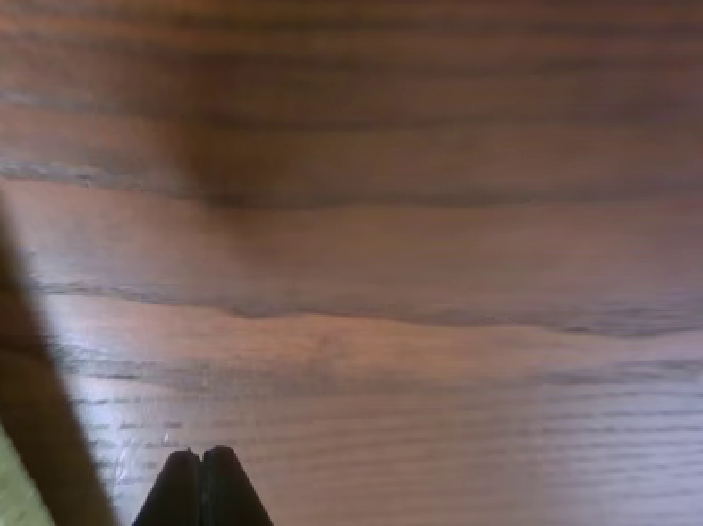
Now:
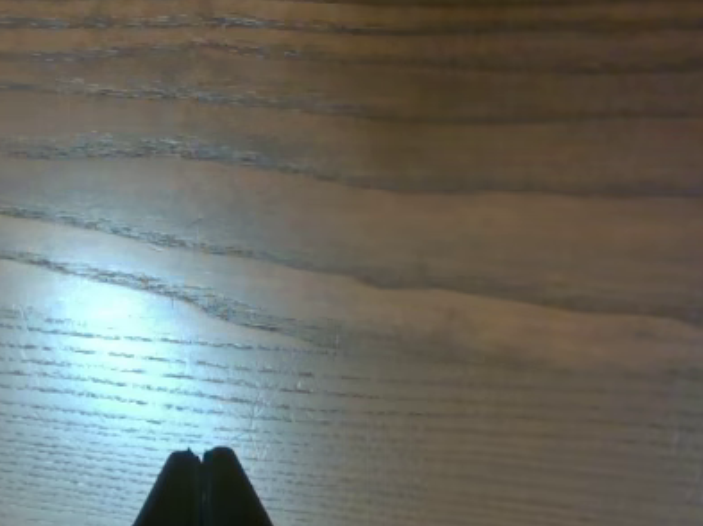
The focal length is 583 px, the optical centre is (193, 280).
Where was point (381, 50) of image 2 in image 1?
[232, 47]
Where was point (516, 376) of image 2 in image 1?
[394, 400]
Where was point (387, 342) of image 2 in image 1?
[260, 378]
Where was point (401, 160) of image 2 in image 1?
[262, 172]
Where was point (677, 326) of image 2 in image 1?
[536, 332]
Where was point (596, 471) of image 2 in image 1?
[474, 486]
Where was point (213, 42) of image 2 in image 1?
[32, 32]
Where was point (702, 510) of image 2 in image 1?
[564, 508]
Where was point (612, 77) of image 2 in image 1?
[466, 80]
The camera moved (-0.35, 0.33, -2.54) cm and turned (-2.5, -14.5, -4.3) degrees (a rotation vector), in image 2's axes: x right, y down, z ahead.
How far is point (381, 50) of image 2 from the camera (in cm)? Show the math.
In image 1: (232, 47)
Lens distortion: small
Corrected for the turn = (232, 47) rotated by (2.5, 14.5, 4.3) degrees = (409, 13)
Disparity in y = 13 - 50 = -37 px
Pixels from centre = 13 - 280 = -267 px
Depth = (focal length · move down - pixels from centre · move ahead) / disparity = (583 · 0.33 - (-267) · (-2.54)) / (-37) = (192.39 - 678.18) / (-37) = -485.79 / (-37) = 13.1 cm
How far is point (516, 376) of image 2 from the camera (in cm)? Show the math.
In image 1: (394, 400)
Lens distortion: small
Corrected for the turn = (394, 400) rotated by (2.5, 14.5, 4.3) degrees = (566, 410)
Disparity in x = 566 - 516 = 50 px
Pixels from centre = 566 - 193 = 373 px
Depth = (focal length · move right - pixels from centre · move ahead) / disparity = (583 · (-0.35) - 373 · (-2.54)) / 50 = (-204.05 - (-947.42)) / 50 = 743.37 / 50 = 14.9 cm
